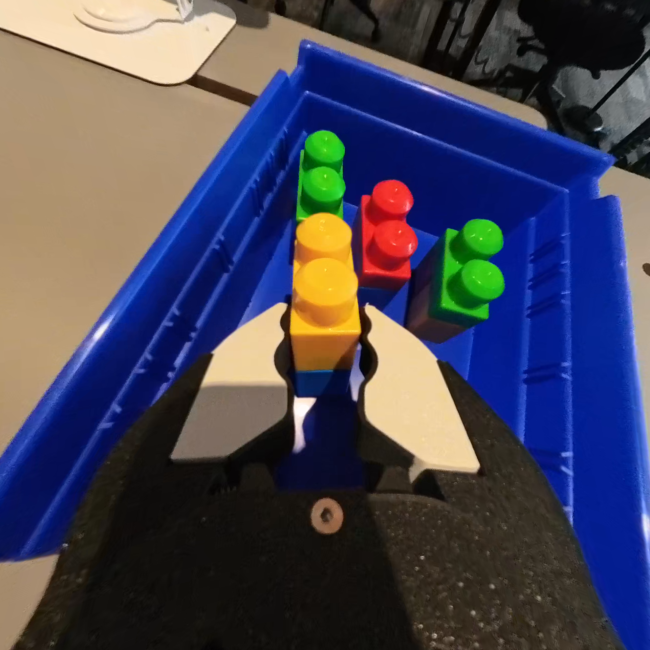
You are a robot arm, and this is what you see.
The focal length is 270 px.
the spot at pixel 101,26 depth estimate	288 mm
spatial distance the spot at pixel 3,163 to the spot at pixel 543,535	397 mm
depth at the spot at pixel 594,341	138 mm
direct distance the spot at pixel 606,468–the spot at pixel 524,193	185 mm
